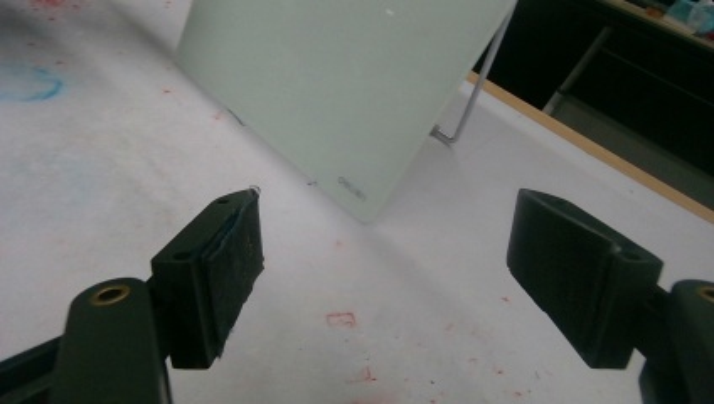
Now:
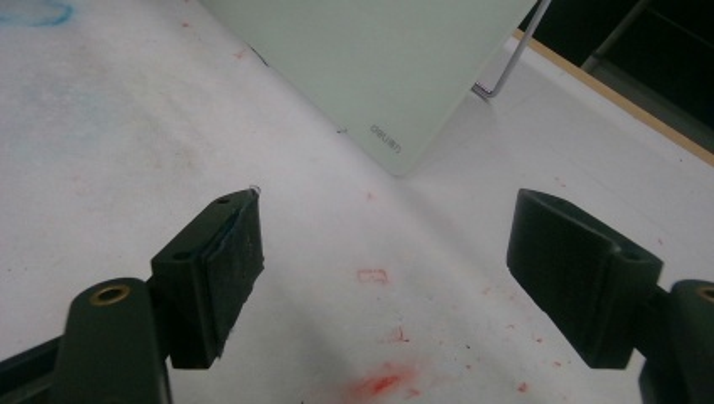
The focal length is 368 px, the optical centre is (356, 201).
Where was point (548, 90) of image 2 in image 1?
[506, 132]
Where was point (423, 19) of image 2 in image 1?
[378, 84]
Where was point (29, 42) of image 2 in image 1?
[21, 116]
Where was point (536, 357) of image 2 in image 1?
[497, 388]
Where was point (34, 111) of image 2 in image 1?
[23, 181]
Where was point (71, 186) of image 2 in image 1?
[56, 249]
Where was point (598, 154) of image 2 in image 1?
[554, 190]
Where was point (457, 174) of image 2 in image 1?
[421, 217]
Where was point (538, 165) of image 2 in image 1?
[497, 204]
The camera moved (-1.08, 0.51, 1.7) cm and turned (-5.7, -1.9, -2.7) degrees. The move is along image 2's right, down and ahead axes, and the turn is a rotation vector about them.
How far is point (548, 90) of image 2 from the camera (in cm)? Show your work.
Match in image 1: (506, 132)
Lens distortion: small
Without the rotation = (506, 132) rotated by (5.7, 1.9, 2.7) degrees = (528, 100)
Shift in x = 528 − 548 = -20 px
Pixels from centre = 528 − 356 = 172 px
Depth = (focal length × move right − pixels from centre × move ahead) / shift = (368 × (-1.08) − 172 × 1.7) / (-20) = (-397.44 − 292.4) / (-20) = -689.84 / (-20) = 34.5 cm
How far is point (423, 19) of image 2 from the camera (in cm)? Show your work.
Match in image 1: (378, 84)
Lens distortion: small
Without the rotation = (378, 84) rotated by (5.7, 1.9, 2.7) degrees = (398, 43)
Shift in x = 398 − 423 = -25 px
Pixels from centre = 398 − 356 = 42 px
Depth = (focal length × move right − pixels from centre × move ahead) / shift = (368 × (-1.08) − 42 × 1.7) / (-25) = (-397.44 − 71.4) / (-25) = -468.84 / (-25) = 18.8 cm
